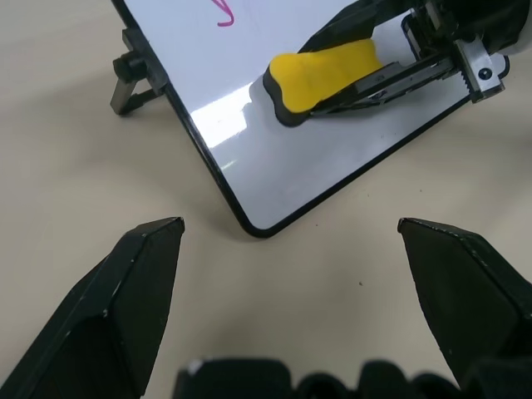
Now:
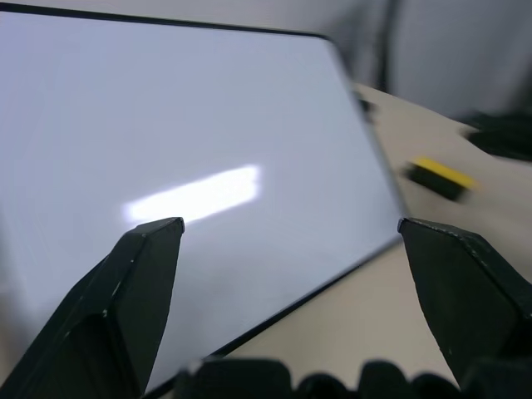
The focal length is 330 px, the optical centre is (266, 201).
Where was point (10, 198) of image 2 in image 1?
[213, 44]
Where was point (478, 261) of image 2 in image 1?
on the gripper
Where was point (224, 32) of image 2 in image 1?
out of view
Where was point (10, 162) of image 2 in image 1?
[206, 16]
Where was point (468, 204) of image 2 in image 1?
out of view
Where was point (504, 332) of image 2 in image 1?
on the gripper
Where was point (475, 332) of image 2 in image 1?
on the gripper
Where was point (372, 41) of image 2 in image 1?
out of view
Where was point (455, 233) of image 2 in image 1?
on the gripper
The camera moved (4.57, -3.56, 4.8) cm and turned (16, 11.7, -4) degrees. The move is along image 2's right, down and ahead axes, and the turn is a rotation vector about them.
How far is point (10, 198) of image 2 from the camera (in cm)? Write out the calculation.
Match in image 1: (213, 44)
Lens distortion: small
With the camera's turn undone = (213, 44) rotated by (-16, -11.7, 4) degrees = (156, 136)
Shift in x = 156 − 10 = 146 px
Pixels from centre = 156 − 266 = -110 px
Depth = (focal length × move right − pixels from centre × move ahead) / shift = (330 × 4.57 − (-110) × 4.8) / 146 = (1508.1 − (-528)) / 146 = 2036.1 / 146 = 13.9 cm
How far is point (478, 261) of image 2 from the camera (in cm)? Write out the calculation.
Match in image 1: it moves with the camera, so can't triangulate
Estimated depth ≈ 6.8 cm
